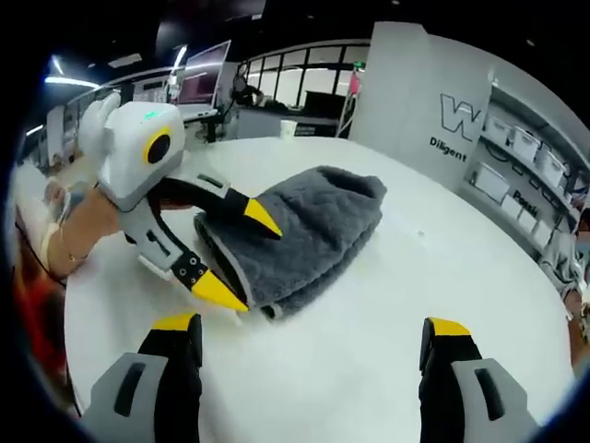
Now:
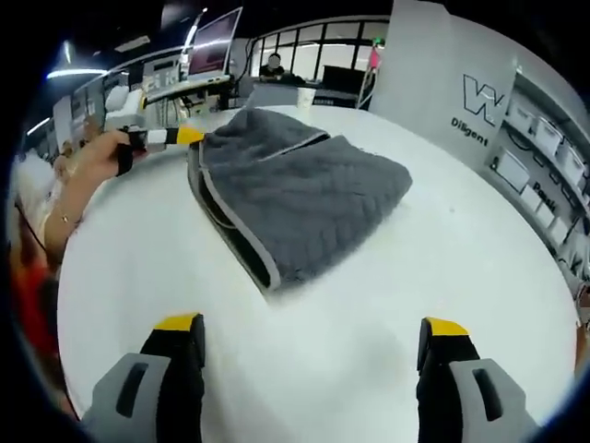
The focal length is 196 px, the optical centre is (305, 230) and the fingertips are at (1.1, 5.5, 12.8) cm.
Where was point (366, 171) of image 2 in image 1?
[342, 206]
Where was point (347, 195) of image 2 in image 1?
[327, 227]
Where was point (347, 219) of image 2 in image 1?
[328, 249]
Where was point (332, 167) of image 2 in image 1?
[312, 204]
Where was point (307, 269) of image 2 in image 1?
[293, 300]
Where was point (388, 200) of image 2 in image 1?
[364, 230]
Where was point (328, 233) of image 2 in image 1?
[310, 264]
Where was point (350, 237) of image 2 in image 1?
[332, 266]
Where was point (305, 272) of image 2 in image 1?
[291, 303]
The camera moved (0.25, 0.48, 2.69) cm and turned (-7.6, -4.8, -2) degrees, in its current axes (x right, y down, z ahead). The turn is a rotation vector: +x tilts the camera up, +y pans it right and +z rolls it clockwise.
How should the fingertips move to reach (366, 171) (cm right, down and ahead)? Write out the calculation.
Same point in image 1: (342, 206)
Lens distortion: small
Without the rotation = (342, 206) rotated by (7.6, 4.8, 2) degrees = (362, 180)
Parallax in y = 180 − 171 = 9 px, too small to triangulate
Depth ≈ 22.5 cm
Right of the camera ≈ 7.5 cm
Down from the camera ≈ -7.3 cm
From the fingertips = (right, down, depth) − fingertips = (7.5, -7.3, 22.5) − (1.1, 5.5, 12.8) = (6.4, -12.8, 9.7) cm
Between the fingers? no
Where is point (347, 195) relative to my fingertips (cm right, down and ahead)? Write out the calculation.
Same point in image 1: (327, 227)
Lens distortion: small
Without the rotation = (327, 227) rotated by (7.6, 4.8, 2) degrees = (345, 202)
Parallax in y = 202 − 195 = 7 px, too small to triangulate
Depth ≈ 20.3 cm
Right of the camera ≈ 4.4 cm
Down from the camera ≈ -3.8 cm
From the fingertips = (right, down, depth) − fingertips = (4.4, -3.8, 20.3) − (1.1, 5.5, 12.8) = (3.3, -9.3, 7.5) cm
Between the fingers? no
